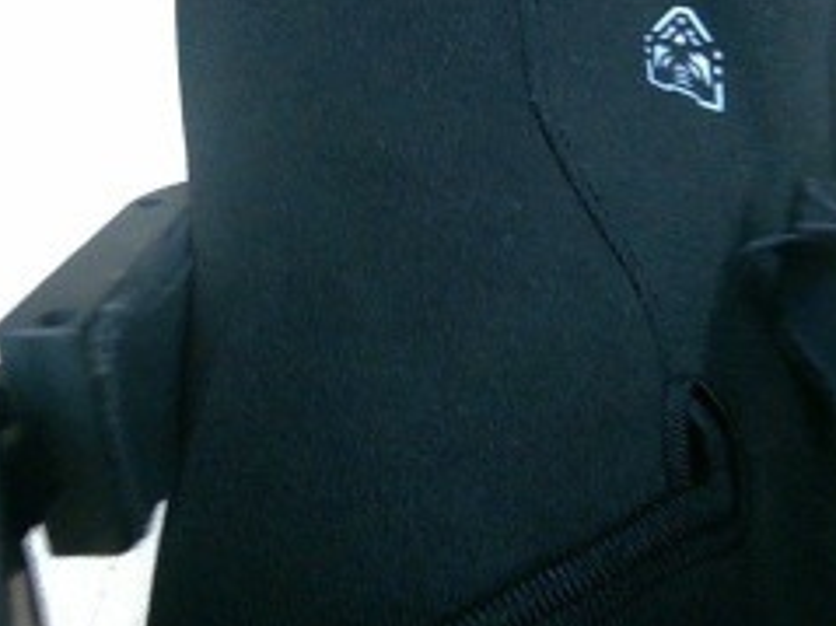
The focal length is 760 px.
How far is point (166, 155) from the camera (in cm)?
10.1
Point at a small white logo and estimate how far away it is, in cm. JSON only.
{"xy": [687, 57], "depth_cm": 9.8}
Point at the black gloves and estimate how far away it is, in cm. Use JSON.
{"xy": [498, 257], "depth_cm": 8.7}
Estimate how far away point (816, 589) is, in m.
0.08
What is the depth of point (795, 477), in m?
0.09
